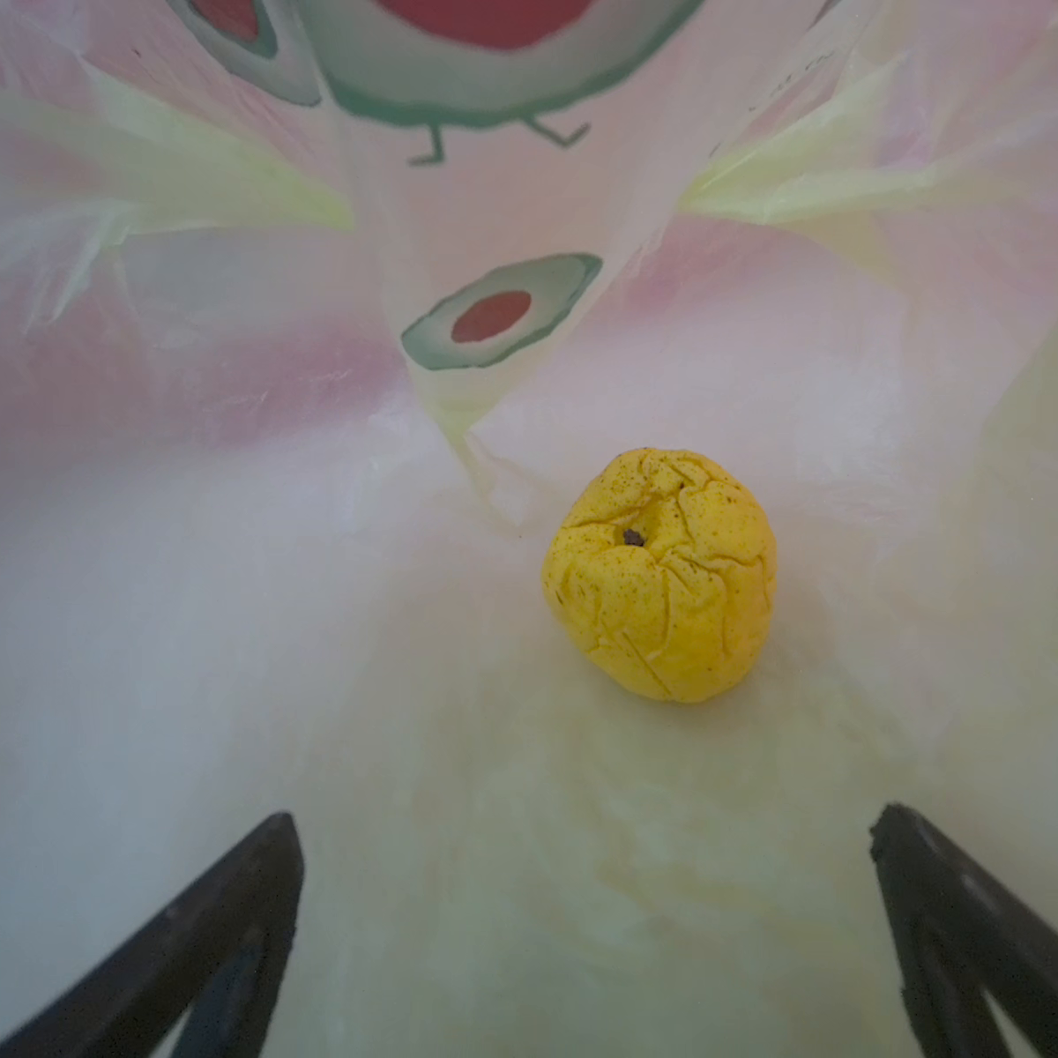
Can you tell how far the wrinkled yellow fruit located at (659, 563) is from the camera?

about 168 millimetres

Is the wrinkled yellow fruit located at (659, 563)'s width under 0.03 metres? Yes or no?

no

